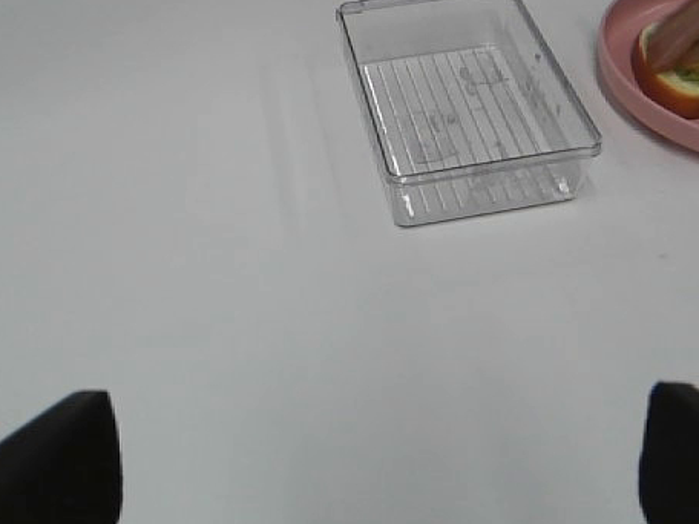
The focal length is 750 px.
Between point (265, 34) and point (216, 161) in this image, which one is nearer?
point (216, 161)

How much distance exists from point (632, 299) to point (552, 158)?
9.5 centimetres

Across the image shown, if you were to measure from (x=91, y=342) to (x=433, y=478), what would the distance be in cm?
20.3

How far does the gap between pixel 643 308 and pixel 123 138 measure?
362mm

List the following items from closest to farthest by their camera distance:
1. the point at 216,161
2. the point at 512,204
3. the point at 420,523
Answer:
the point at 420,523
the point at 512,204
the point at 216,161

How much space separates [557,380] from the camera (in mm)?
401

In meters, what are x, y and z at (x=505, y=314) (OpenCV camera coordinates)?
(0.089, 0.030, 0.430)

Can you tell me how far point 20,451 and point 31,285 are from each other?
0.39 metres

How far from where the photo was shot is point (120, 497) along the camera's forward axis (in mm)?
124

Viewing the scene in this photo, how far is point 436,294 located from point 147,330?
0.542ft

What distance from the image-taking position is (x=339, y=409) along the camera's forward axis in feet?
1.30

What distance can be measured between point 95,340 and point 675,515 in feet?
1.22

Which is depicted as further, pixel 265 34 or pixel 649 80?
pixel 265 34

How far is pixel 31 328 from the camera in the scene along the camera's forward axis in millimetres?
437

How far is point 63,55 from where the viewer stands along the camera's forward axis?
0.60 meters

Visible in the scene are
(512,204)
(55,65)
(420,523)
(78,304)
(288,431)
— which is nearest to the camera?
(420,523)

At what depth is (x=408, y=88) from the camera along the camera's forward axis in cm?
56.2

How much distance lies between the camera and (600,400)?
393 millimetres

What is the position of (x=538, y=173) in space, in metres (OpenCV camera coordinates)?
(0.117, -0.055, 0.463)

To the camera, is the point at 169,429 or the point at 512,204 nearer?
the point at 169,429

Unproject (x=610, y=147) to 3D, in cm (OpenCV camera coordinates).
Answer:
(18.0, -7.9, 51.3)

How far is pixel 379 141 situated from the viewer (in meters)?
0.46

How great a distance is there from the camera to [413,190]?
17.91 inches
